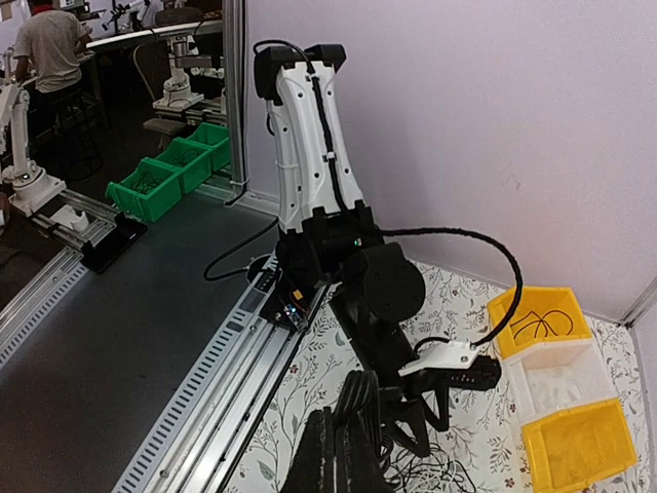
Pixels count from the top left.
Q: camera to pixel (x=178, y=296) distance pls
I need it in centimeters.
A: 59.2 cm
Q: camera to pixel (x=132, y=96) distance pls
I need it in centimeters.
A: 347.0 cm
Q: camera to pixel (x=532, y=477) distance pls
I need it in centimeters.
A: 36.4 cm
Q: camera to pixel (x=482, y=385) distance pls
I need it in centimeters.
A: 27.5 cm
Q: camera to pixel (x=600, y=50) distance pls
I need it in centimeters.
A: 37.9 cm
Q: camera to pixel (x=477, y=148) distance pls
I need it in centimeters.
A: 57.9 cm
